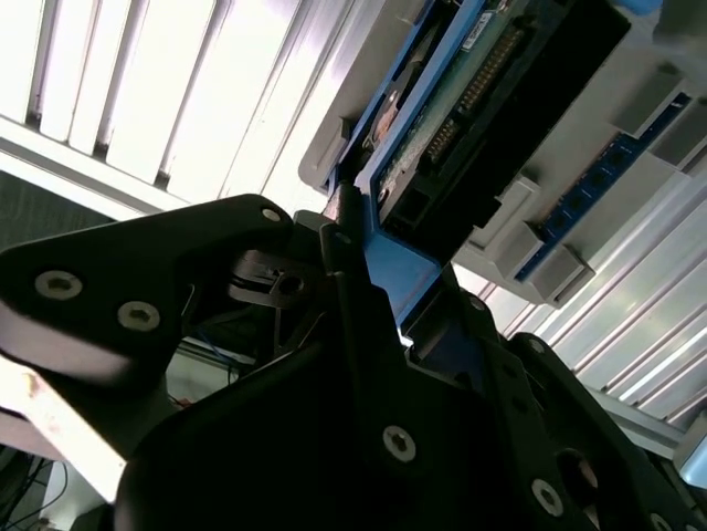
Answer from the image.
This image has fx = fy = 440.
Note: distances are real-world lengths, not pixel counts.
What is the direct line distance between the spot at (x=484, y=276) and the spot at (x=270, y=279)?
Approximately 23.5 centimeters.
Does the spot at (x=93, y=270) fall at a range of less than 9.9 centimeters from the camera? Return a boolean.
true
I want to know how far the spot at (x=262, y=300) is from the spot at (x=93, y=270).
About 4.1 centimeters apart.
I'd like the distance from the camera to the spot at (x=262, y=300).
About 10.6 centimeters.
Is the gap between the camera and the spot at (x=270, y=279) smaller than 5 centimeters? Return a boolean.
false
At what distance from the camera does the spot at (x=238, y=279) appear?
It's 10.3 centimeters away.
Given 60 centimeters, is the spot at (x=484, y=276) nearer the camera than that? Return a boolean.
true
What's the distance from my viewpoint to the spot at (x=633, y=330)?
Roughly 34.8 centimeters from the viewpoint.
